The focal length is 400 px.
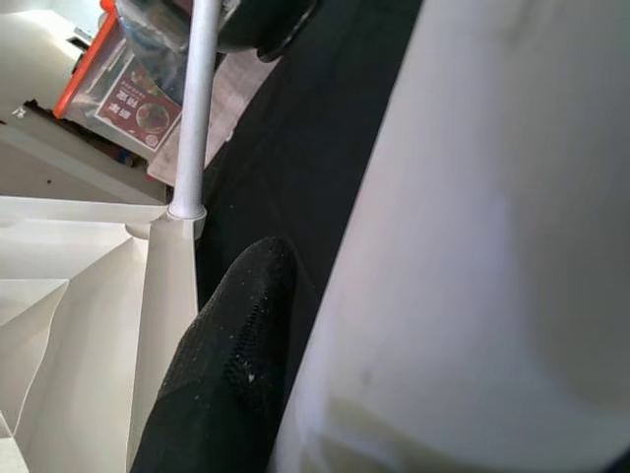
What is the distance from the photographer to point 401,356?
0.08m

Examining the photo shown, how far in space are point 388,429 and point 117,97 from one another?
3.497 feet

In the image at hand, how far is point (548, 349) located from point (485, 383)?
0.137 ft

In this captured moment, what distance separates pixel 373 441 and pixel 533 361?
6.4 centimetres

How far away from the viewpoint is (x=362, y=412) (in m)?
0.07

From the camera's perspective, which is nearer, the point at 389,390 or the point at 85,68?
the point at 389,390

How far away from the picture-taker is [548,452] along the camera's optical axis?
0.269ft

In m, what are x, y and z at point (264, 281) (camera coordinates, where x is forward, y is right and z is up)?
(0.074, -0.009, -0.008)

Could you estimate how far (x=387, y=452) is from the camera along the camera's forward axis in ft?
0.22

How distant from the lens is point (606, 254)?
0.326 feet

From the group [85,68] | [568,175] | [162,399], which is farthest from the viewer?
[85,68]

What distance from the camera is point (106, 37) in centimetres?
88.0

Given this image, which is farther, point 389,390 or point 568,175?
point 568,175

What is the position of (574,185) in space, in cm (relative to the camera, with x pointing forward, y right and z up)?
(10.6, 7.0, 1.4)

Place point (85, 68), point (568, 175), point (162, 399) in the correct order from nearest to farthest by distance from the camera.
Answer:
point (162, 399) < point (568, 175) < point (85, 68)

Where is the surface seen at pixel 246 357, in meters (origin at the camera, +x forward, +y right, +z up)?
(0.063, -0.011, -0.019)

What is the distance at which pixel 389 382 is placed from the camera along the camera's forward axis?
7.7cm

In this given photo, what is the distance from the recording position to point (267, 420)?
0.06m

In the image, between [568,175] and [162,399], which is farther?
[568,175]

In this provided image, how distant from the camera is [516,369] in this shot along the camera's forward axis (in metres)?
0.08

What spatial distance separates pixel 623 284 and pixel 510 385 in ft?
0.16

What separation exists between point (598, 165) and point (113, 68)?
104.4cm
